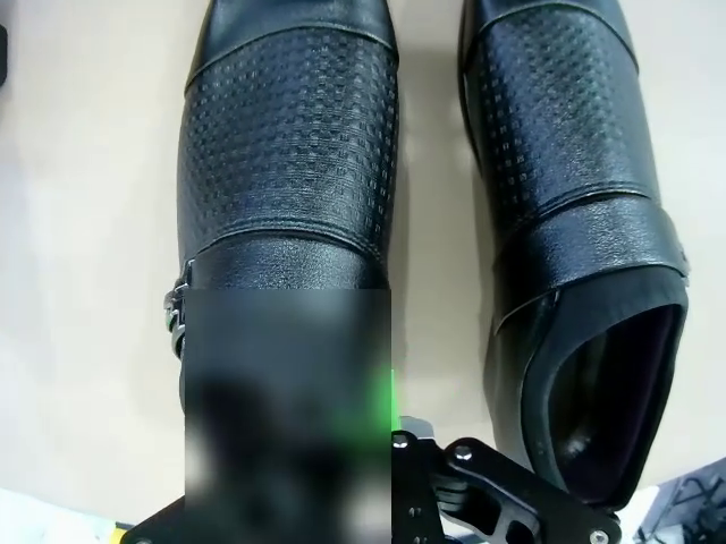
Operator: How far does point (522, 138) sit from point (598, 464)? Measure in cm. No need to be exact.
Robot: Looks like 15 cm.
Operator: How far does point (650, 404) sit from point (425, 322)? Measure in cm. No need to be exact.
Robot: Looks like 12 cm.
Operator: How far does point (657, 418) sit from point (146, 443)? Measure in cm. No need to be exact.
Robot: Looks like 30 cm.
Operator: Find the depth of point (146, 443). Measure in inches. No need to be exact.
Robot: 10 in from the camera.
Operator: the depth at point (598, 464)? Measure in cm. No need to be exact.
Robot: Its depth is about 16 cm.
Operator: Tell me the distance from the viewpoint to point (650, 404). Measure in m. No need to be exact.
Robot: Roughly 0.14 m.
